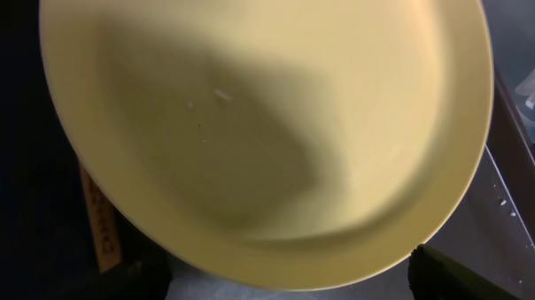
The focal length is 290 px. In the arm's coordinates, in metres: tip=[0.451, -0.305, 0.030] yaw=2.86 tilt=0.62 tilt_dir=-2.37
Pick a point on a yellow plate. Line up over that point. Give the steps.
Yellow plate: at (275, 120)
Where the gripper would land: (265, 247)
Error right in the image ≈ 0.005 m
Error up in the image ≈ 0.052 m
Image right, in the arm's axes = (cos(yaw), sin(yaw)) = (cos(2.86), sin(2.86)) = (-0.961, 0.278)
Image up, in the arm's axes = (-sin(yaw), cos(yaw)) = (-0.278, -0.961)
Move = error right × image right + error up × image up = 0.005 × (-0.961, 0.278) + 0.052 × (-0.278, -0.961) = (-0.019, -0.049) m
Goal = tip + move = (0.451, -0.305) + (-0.019, -0.049) = (0.432, -0.354) m
Length of the move = √((-0.019)² + (-0.049)²) = 0.053 m
Lined up to begin with (within 0.02 m)? 0.053 ≥ 0.02, so no
